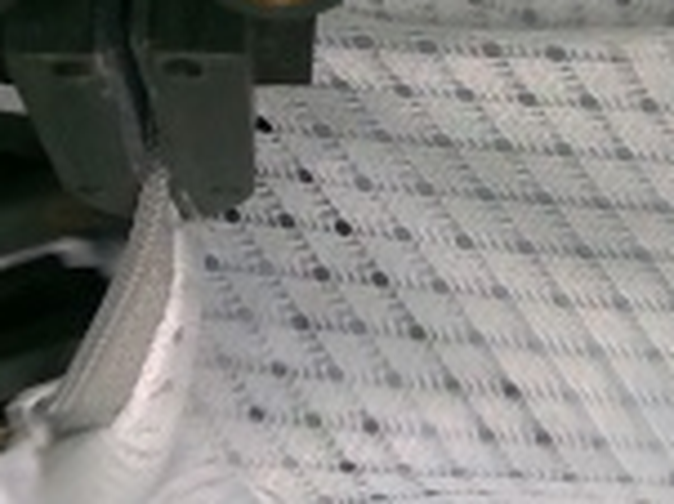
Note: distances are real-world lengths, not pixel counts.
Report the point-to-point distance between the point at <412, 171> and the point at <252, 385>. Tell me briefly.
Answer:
Around 3.4 centimeters, point to point.
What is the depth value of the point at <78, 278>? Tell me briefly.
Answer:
Approximately 17.1 centimeters.
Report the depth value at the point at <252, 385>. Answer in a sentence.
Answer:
The depth is 12.3 centimeters.
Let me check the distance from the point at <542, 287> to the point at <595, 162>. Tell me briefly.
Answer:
Around 1.8 centimeters.
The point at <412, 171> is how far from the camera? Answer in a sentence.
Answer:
It's about 12.7 centimeters away.
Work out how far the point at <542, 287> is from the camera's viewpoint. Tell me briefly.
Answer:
Depth: 12.9 centimeters.
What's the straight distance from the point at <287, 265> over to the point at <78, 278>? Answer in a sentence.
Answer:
My estimate is 5.9 centimeters.
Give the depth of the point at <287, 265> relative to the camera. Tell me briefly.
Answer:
Maybe 12.7 centimeters.
